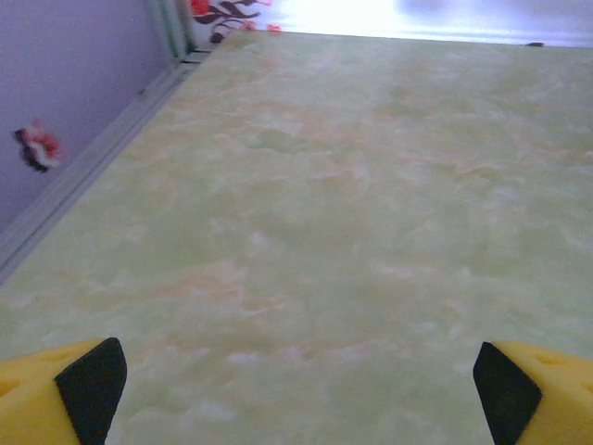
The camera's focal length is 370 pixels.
- Please give distance of pixel (210, 270) from pixel (368, 345). (Unit: centimetres)
- 9.2 cm.
- So how far is pixel (317, 112) from pixel (464, 115)? (Unit: centimetres)
- 12.0 cm.
- Which one is more in the foreground, pixel (210, 270) or pixel (464, 115)?
- Pixel (210, 270).
- Which is farther from the spot the photo was taken from, pixel (317, 112) or pixel (368, 345)?
- Pixel (317, 112).
- does pixel (91, 154) sit closer to the lens than pixel (151, 315) does
- No.
- What's the distance from my viewpoint to pixel (168, 339)? (Unit: centimetres)
- 17.5 cm.
- How far apart, point to point, are pixel (151, 315) and pixel (168, 339)? (Unit: centimetres)
- 1.8 cm.
